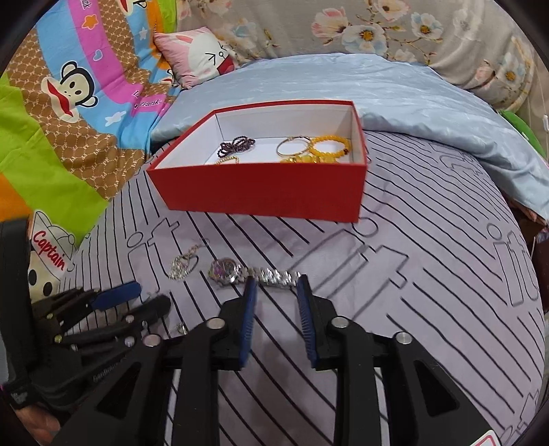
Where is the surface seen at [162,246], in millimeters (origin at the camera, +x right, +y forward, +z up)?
(-127, 214, -17)

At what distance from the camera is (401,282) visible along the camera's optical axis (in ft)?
0.486

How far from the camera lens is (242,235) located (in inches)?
8.11

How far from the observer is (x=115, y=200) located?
0.987 feet

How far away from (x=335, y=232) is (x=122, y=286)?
8.30 inches

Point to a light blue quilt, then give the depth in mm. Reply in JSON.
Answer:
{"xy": [394, 96], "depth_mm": 358}

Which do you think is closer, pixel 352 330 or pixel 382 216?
pixel 352 330

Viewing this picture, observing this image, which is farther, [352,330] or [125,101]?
[125,101]

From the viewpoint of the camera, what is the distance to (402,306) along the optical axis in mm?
136

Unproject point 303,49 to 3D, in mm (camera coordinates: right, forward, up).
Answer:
(139, 761, 895)

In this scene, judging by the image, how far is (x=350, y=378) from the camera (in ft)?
0.160

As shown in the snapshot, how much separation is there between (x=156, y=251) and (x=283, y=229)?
0.143 meters

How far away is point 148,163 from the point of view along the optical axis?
0.365 meters

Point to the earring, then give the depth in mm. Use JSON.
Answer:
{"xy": [183, 266], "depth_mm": 194}

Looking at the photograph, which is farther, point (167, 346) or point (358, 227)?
point (358, 227)

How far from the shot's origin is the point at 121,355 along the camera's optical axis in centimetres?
8.1

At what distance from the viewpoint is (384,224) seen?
7.33 inches

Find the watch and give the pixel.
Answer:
(250, 272)

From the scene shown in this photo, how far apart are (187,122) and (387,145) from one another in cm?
38.2

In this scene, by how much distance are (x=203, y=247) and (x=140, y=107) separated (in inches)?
21.84
